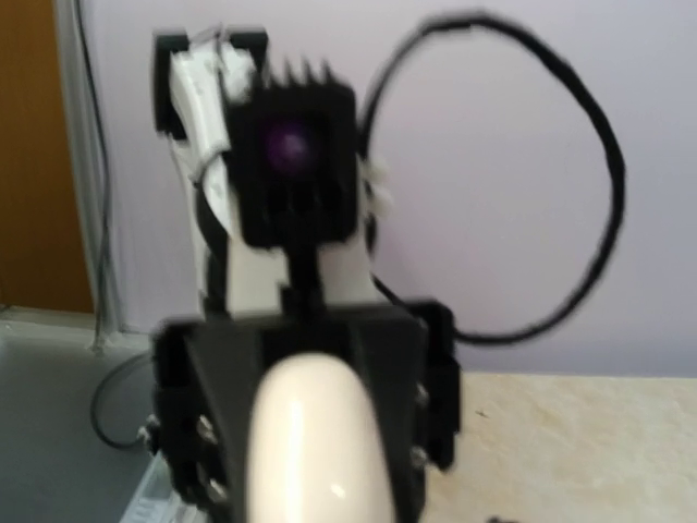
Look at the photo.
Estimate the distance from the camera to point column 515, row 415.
63.7 centimetres
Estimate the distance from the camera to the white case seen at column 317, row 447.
8.6 centimetres
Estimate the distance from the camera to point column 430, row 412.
18.1 centimetres
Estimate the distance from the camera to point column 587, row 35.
59.0 centimetres
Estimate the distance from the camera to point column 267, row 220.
15.6 centimetres
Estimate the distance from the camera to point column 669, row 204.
65.7 centimetres
